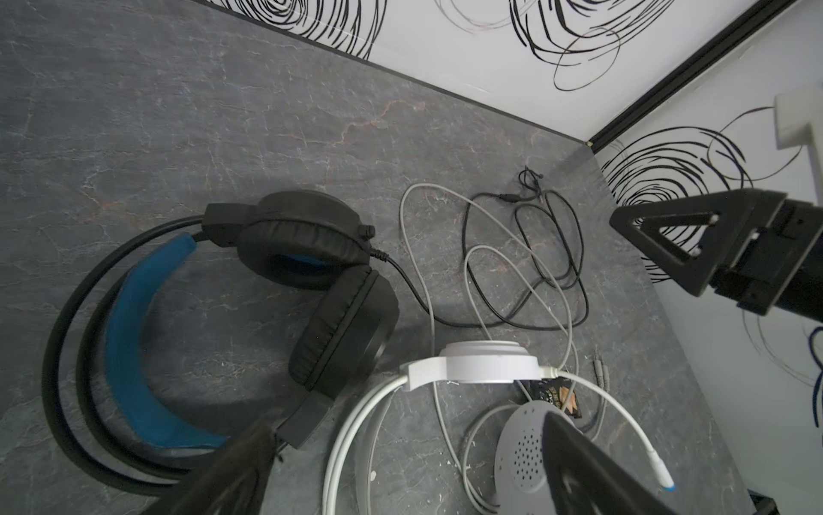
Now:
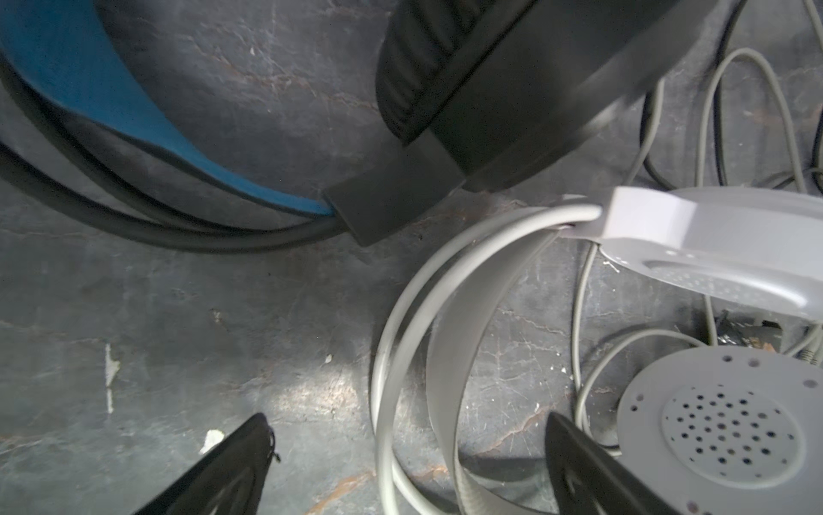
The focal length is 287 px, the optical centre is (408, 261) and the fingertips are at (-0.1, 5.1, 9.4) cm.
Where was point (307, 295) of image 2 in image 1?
[272, 486]
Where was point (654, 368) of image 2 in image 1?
[503, 434]
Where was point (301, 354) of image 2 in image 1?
out of view
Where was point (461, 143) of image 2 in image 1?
[328, 389]
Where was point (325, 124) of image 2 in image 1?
[266, 382]
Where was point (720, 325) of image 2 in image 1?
[531, 388]
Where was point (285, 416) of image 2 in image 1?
out of view
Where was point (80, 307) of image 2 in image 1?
out of view
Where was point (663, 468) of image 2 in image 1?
[515, 499]
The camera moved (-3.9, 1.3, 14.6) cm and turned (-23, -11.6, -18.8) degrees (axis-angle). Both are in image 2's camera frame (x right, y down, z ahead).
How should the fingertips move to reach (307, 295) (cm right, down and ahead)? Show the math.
Same point in image 1: (272, 486)
Lens distortion: small, but non-square pixels can throw off triangulation
Depth ≈ 13.0 cm
Right of the camera = (x - centre x) * depth / focal length = (307 - 408) * 13.0 / 287 = -4.6 cm
Down from the camera = (y - centre y) * depth / focal length = (295 - 261) * 13.0 / 287 = 1.5 cm
Offset = (right, down, depth) - fingertips = (-4.6, 1.5, 13.0) - (-0.1, 5.1, 9.4) = (-4.5, -3.6, 3.6) cm
Is that point where the fingertips would close? no
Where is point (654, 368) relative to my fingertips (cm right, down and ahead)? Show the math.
Same point in image 1: (503, 434)
Lens distortion: small
Corrected for the turn = (503, 434) rotated by (23, 11.6, 18.8) degrees = (511, 336)
Disparity in x = 511 - 654 = -143 px
Pixels from centre = 511 - 408 = 103 px
Depth = (focal length * move right - pixels from centre * move ahead) / disparity = (287 * (-3.9) - 103 * 14.6) / (-143) = (-1119.3 - 1503.8) / (-143) = -2623.1 / (-143) = 18.3 cm
Right of the camera ≈ 15.8 cm
Down from the camera ≈ 6.4 cm
Offset = (right, down, depth) - fingertips = (15.8, 6.4, 18.3) - (-0.1, 5.1, 9.4) = (15.9, 1.3, 8.9) cm
Is that point where the fingertips would close? no
